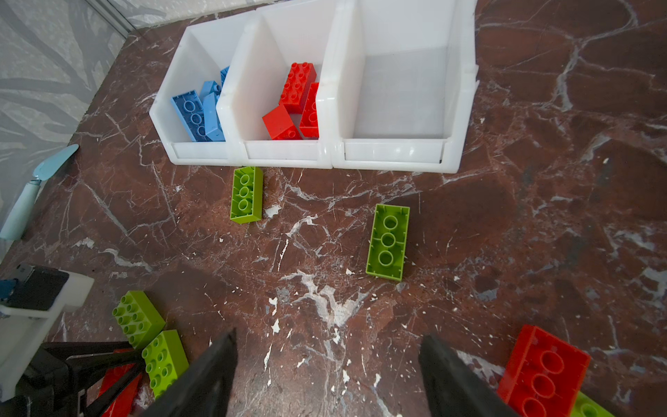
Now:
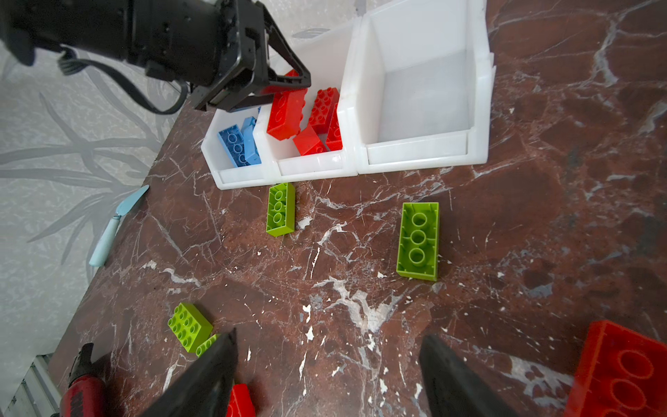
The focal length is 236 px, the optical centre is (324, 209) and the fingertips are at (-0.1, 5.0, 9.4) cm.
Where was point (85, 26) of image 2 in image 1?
out of view
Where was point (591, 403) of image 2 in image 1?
[516, 393]
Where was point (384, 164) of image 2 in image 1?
[360, 161]
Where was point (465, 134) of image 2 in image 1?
[441, 144]
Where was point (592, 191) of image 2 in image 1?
[538, 209]
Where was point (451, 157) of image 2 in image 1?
[425, 164]
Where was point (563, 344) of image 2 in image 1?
[499, 341]
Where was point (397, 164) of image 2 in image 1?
[373, 163]
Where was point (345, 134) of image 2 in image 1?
[323, 125]
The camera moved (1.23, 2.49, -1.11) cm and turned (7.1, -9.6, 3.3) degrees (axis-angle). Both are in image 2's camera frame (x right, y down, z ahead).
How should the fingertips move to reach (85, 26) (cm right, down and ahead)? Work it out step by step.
In image 1: out of view, so can't triangulate
Depth ≈ 14.0 cm
Right of the camera ≈ -14.2 cm
Down from the camera ≈ -10.2 cm
Offset = (right, down, depth) - fingertips = (-14.2, -10.2, 14.0) - (-0.1, 5.0, 9.4) = (-14.1, -15.2, 4.6) cm
Is that point where the fingertips would close? no
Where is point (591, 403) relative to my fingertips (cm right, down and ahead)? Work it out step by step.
In image 1: (516, 393)
Lens distortion: small
Corrected for the turn = (516, 393) rotated by (-7.1, 9.6, -3.3) degrees = (642, 473)
Shift in y = 473 - 403 = 70 px
Pixels from centre = 473 - 209 = 264 px
Depth = (focal length × move down - pixels from centre × move ahead) / shift = (236 × 2.49 - 264 × (-1.11)) / 70 = (587.64 - (-293.04)) / 70 = 880.68 / 70 = 12.6 cm
Right of the camera ≈ 14.4 cm
Down from the camera ≈ 9.7 cm
Offset = (right, down, depth) - fingertips = (14.4, 9.7, 12.6) - (-0.1, 5.0, 9.4) = (14.5, 4.7, 3.2) cm
Is that point where the fingertips would close? no
